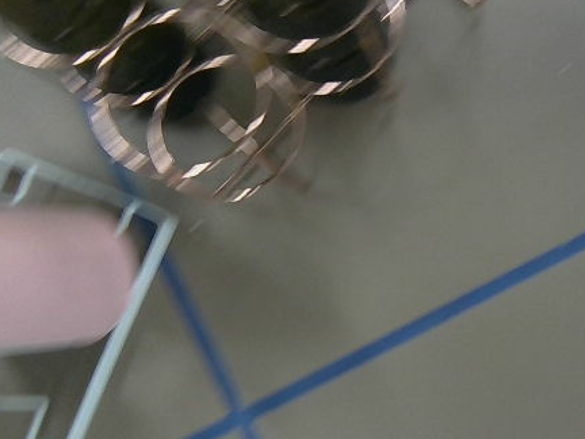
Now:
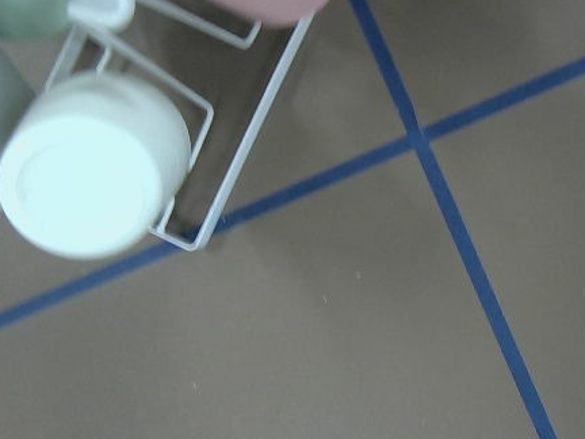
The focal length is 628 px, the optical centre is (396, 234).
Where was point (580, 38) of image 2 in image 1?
[539, 235]
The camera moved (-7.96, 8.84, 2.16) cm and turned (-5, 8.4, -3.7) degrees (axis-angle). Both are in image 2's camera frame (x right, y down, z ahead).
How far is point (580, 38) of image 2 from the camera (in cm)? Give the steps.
Match in image 1: (539, 235)
Lens distortion: small
With the camera's turn undone = (539, 235) rotated by (5, -8.4, 3.7) degrees = (446, 187)
Disparity in y = 187 − 38 = 149 px
Pixels from centre = 187 − 234 = -47 px
Depth = (focal length × move down − pixels from centre × move ahead) / disparity = (628 × 8.84 − (-47) × 2.16) / 149 = (5551.52 − (-101.52)) / 149 = 5653.04 / 149 = 37.9 cm
